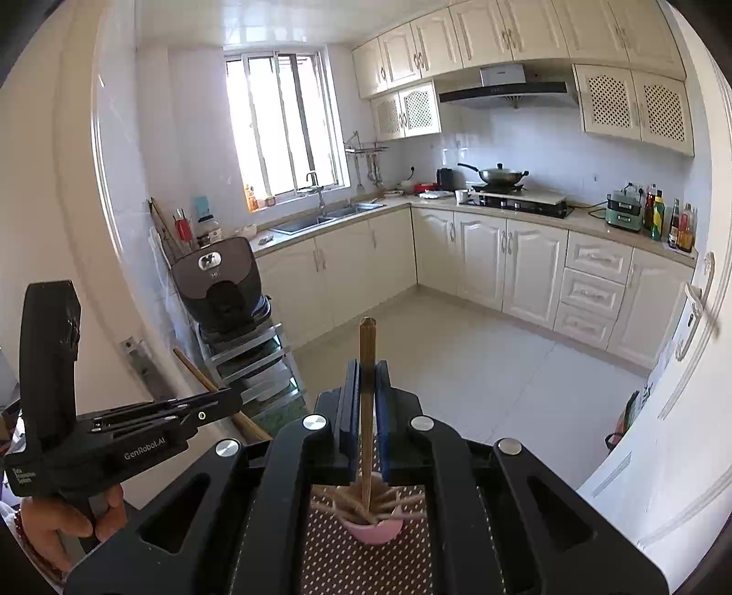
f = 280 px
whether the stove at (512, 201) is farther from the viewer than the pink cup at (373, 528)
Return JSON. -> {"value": true}
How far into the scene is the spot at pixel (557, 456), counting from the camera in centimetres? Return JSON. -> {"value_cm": 85.2}
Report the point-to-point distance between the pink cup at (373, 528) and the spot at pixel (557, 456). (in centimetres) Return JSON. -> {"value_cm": 110.9}
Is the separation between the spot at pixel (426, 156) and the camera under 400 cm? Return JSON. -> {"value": true}
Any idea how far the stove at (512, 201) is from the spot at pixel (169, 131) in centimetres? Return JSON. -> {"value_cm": 223.8}
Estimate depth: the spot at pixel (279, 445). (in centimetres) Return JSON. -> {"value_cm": 6.7}
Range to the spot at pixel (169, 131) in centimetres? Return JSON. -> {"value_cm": 123.4}
